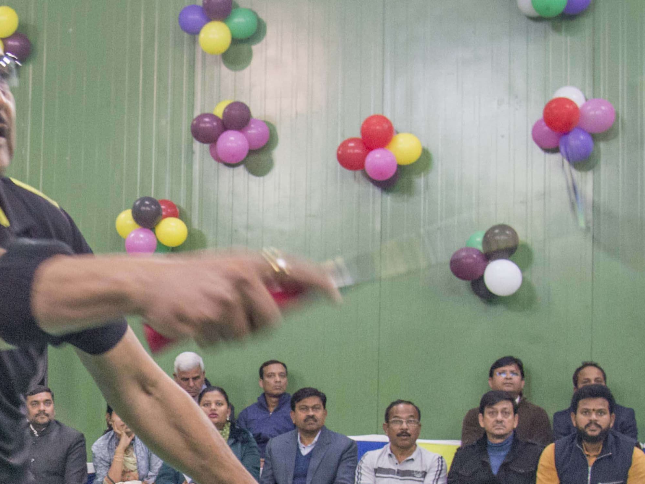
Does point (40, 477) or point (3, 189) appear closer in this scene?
point (3, 189)

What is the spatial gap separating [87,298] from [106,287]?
0.02m

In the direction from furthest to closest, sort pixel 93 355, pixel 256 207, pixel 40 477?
pixel 256 207, pixel 40 477, pixel 93 355

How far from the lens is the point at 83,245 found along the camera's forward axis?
214cm

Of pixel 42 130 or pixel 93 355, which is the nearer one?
pixel 93 355

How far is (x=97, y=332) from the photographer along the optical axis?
1.87 meters

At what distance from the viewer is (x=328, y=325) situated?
31.1 ft

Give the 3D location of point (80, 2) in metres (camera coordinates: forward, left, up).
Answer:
(10.66, 2.39, 2.37)

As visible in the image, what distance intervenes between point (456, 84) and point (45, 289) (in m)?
8.47

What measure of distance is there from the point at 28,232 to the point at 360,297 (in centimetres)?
751

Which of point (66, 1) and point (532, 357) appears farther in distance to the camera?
point (66, 1)

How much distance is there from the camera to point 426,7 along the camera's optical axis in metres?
9.55

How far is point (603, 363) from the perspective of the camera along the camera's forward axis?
869 centimetres

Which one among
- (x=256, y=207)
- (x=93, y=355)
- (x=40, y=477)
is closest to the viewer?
(x=93, y=355)

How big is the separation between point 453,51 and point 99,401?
4522 millimetres

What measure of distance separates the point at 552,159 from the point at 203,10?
11.4 ft

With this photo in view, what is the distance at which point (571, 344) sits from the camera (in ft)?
28.7

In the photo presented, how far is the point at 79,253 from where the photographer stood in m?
2.08

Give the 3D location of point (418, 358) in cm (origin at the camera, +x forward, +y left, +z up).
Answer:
(920, -82, -100)

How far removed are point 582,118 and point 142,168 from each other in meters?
4.08

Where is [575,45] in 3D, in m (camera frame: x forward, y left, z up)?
(9.06, -2.10, 1.62)

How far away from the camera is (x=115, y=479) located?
8.11 meters

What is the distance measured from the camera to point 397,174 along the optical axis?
30.9ft
